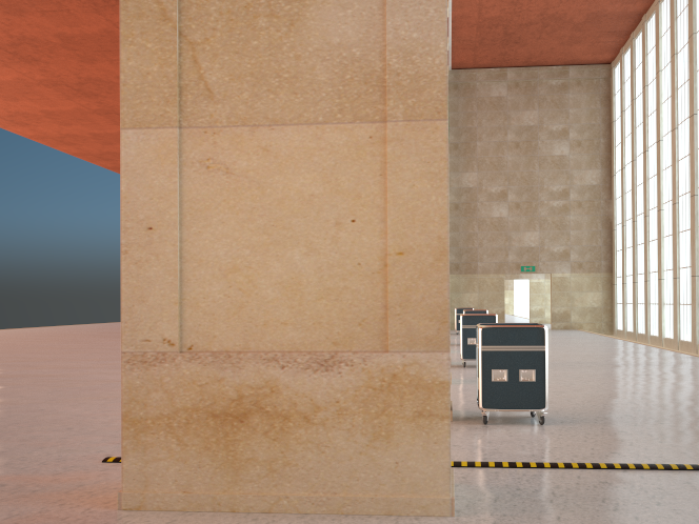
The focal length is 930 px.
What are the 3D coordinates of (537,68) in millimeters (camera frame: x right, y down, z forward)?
(12309, -12639, 61585)

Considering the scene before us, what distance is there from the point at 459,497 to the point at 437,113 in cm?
368

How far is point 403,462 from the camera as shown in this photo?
8.26 meters

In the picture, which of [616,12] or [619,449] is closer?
[619,449]

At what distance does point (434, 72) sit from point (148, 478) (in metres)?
4.51

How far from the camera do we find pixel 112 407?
666 inches

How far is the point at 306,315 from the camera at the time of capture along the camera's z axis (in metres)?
8.44

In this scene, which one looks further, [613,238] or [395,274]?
[613,238]

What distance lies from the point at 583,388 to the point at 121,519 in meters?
13.9

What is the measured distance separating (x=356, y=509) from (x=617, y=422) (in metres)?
7.46

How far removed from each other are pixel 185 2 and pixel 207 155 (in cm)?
143

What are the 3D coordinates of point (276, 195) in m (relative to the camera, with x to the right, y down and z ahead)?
(-0.67, -0.61, 8.51)

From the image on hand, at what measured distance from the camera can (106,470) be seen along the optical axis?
34.5 feet

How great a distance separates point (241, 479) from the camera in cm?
841

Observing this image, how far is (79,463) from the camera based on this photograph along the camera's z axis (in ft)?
36.1

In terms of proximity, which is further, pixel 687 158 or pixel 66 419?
pixel 687 158

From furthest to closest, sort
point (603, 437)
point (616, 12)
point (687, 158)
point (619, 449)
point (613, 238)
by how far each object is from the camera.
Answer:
point (613, 238) → point (616, 12) → point (687, 158) → point (603, 437) → point (619, 449)

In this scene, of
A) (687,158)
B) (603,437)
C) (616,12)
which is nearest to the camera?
(603,437)

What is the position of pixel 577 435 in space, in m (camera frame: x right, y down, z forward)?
(3.22, 2.45, 13.12)

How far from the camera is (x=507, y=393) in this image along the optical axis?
1423 cm

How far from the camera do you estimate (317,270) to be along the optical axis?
8440 mm

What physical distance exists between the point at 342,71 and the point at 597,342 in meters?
36.0

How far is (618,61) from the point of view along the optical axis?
58901 millimetres
